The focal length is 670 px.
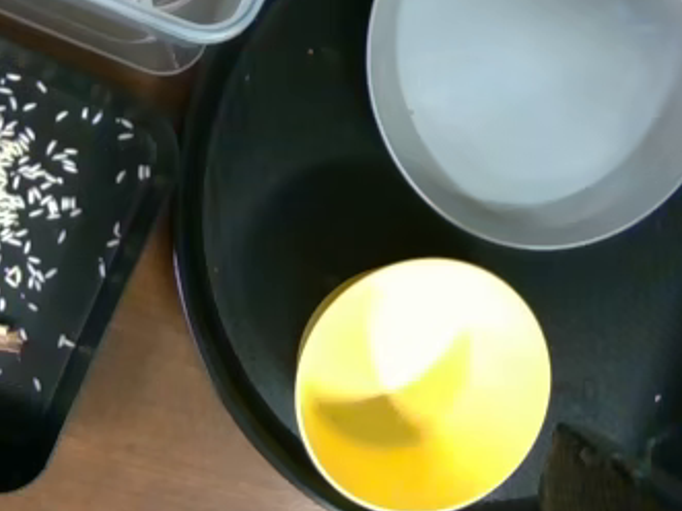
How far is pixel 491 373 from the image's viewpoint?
1.132 ft

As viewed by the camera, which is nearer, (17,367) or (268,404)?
(17,367)

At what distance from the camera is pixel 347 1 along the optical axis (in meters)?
0.33

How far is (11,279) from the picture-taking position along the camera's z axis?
0.30 meters

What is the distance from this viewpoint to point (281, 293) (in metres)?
0.34

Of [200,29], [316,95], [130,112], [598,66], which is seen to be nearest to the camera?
[200,29]

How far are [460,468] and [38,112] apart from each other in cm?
26.1

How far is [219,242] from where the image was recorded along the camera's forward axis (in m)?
0.33

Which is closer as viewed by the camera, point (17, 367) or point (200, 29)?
point (200, 29)

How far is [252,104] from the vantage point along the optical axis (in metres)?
0.32

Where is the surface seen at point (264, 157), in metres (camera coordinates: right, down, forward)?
(-0.038, -0.048, 0.327)

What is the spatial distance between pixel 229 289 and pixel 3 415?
0.13 m

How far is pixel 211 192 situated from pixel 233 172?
1.5 cm

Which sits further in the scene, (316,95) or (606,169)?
(606,169)

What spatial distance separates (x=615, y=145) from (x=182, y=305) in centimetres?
24.0

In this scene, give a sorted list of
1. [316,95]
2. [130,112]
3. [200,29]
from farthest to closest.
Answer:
[316,95]
[130,112]
[200,29]

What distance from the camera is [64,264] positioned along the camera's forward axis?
11.95 inches

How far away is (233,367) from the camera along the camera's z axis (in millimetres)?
334

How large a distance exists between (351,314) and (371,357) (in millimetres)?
26

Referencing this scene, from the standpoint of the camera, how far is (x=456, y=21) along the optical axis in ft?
1.12

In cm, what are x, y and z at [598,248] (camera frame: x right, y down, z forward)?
(13.4, -0.4, 38.4)

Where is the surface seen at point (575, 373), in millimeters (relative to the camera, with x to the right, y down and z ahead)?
(124, 64, 391)

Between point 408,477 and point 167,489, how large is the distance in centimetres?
12.1
